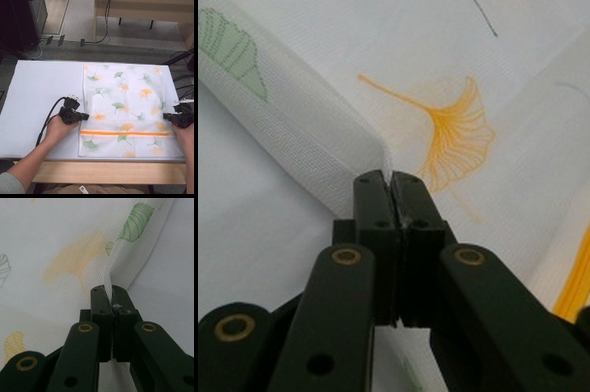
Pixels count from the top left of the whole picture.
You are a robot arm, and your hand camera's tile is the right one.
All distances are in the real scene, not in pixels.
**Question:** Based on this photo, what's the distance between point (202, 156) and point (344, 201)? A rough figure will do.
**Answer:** 5 centimetres

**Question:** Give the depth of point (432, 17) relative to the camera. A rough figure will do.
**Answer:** 17 centimetres

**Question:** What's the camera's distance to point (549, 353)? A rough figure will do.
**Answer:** 5 centimetres

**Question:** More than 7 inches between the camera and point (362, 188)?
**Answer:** No

